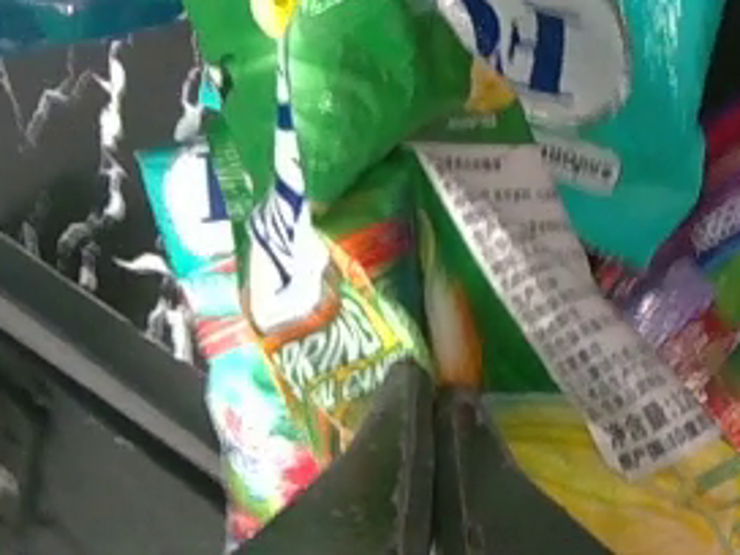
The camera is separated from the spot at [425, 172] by 14.1 centimetres.
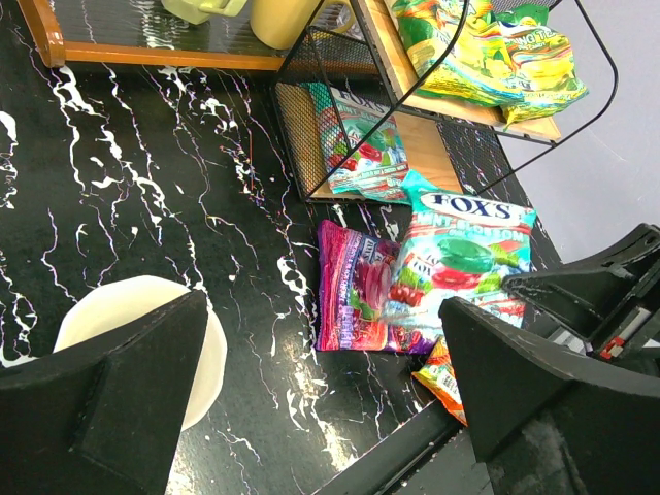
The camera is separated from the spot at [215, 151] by 40.6 centimetres.
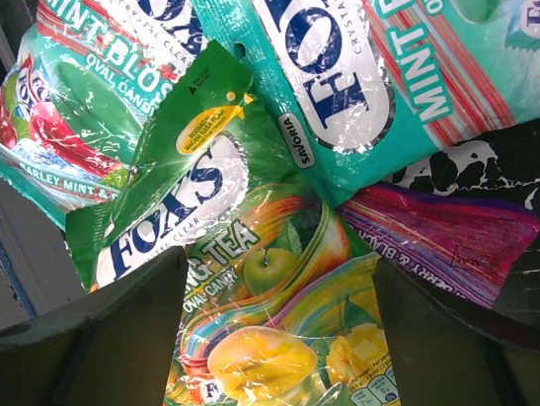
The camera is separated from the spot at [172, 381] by 17.3 centimetres.
